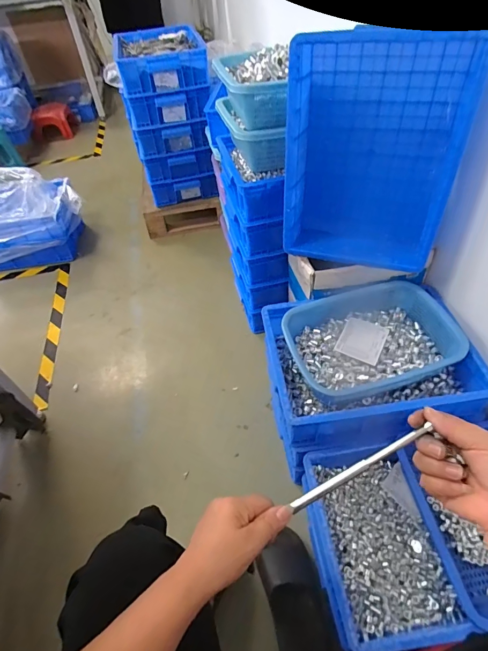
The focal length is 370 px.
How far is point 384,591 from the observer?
623 millimetres

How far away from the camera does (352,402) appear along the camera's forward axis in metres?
0.768

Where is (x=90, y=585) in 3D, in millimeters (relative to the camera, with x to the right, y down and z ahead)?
(-163, 277, 394)

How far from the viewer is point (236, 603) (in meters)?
0.748

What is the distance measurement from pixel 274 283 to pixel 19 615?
95.5 centimetres

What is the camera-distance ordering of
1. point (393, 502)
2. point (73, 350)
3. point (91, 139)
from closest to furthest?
point (393, 502) → point (73, 350) → point (91, 139)

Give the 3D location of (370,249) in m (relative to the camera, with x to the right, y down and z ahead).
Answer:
(0.291, -0.175, 0.851)

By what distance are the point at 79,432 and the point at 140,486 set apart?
10.03 inches

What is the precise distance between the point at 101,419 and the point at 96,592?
72.9 centimetres

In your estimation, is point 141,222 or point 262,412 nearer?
point 262,412

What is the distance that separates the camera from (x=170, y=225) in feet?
5.404

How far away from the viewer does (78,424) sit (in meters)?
1.055

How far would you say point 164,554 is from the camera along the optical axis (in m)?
0.417

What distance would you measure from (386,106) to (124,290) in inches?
43.08

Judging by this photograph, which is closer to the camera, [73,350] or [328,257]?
[328,257]

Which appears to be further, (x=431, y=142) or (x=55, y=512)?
(x=55, y=512)

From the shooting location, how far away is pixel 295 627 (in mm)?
669

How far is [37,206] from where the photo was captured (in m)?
1.388

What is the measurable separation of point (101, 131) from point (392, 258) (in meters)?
2.305

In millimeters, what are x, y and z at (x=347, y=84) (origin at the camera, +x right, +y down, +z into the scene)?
(202, -472, 723)

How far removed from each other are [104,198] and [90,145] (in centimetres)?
64.8

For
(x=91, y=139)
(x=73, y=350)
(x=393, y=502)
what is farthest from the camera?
(x=91, y=139)

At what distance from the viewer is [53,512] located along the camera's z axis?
89.4cm
